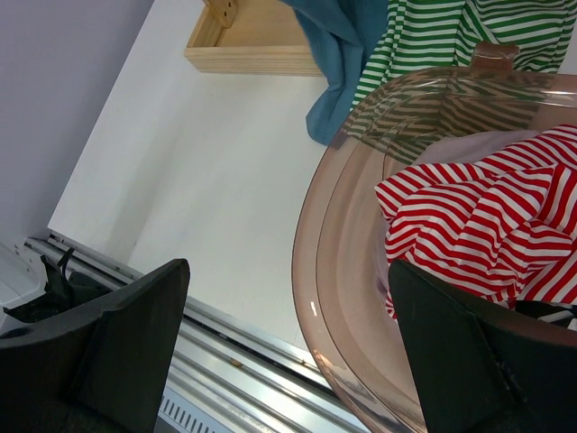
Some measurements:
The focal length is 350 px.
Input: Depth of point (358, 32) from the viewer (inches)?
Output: 17.0in.
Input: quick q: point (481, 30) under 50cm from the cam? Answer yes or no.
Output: Yes.
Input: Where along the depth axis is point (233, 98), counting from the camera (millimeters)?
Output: 621mm.
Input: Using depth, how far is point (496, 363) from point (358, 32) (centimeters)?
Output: 44.7cm.
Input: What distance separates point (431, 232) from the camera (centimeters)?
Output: 26.7cm.
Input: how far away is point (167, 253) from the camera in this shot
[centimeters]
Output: 58.2cm.
